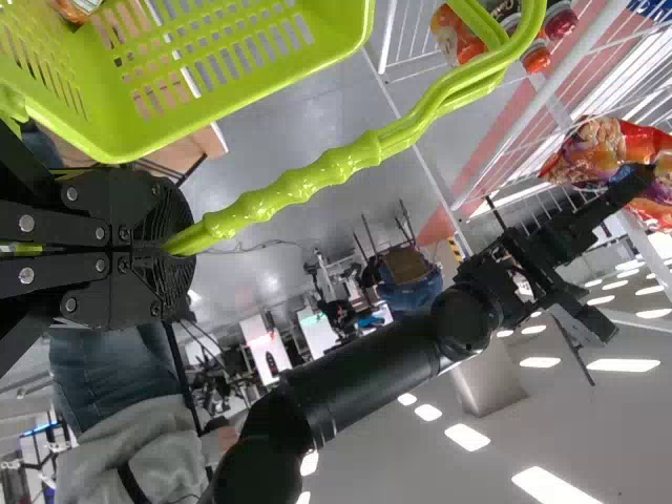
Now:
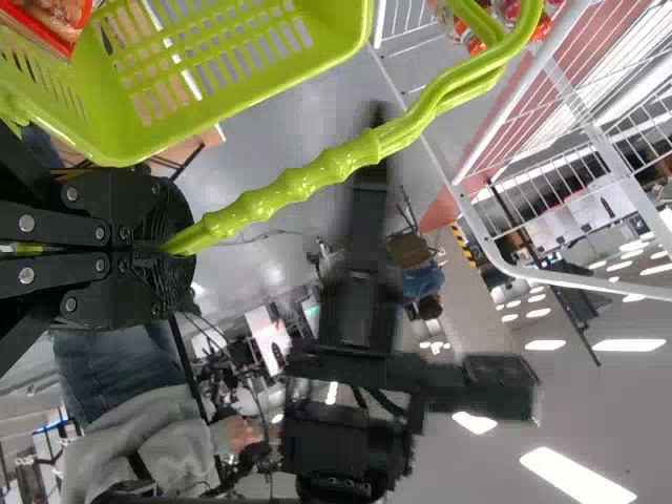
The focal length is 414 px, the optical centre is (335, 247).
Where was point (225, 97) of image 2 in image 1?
moved
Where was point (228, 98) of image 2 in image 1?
moved
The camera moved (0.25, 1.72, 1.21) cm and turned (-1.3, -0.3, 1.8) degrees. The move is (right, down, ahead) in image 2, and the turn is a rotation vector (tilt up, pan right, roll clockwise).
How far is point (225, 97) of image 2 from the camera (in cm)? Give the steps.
Same point in image 1: it moved, so can't triangulate
Depth by eye ≈ 32.3 cm
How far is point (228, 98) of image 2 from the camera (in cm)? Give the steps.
Same point in image 1: it moved, so can't triangulate
Depth by eye ≈ 32.2 cm
